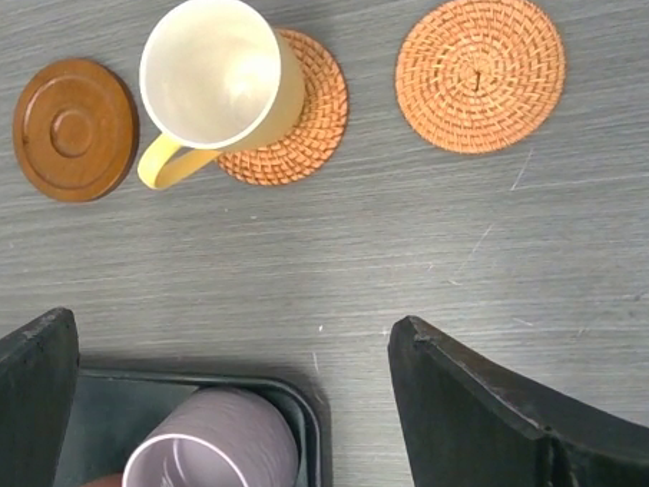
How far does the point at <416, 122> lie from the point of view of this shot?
around 41.0 cm
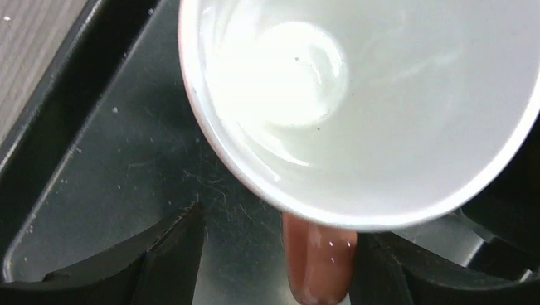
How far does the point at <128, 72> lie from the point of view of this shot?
around 16.6 cm
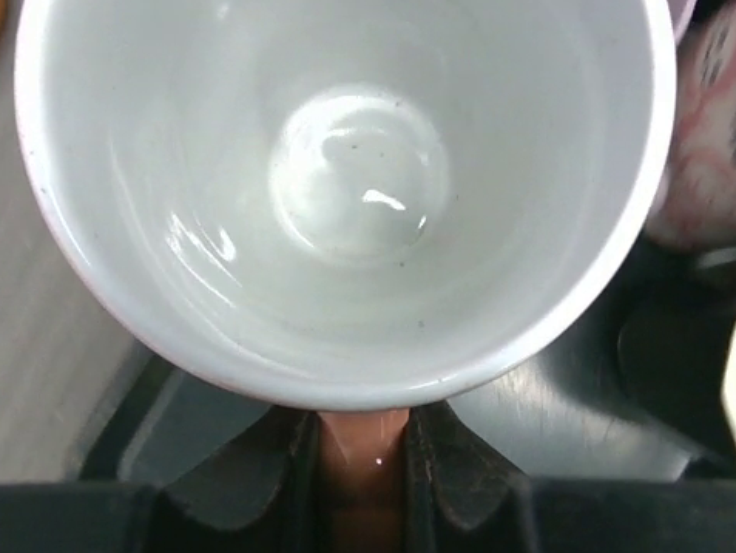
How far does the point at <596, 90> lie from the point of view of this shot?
around 9.6 cm
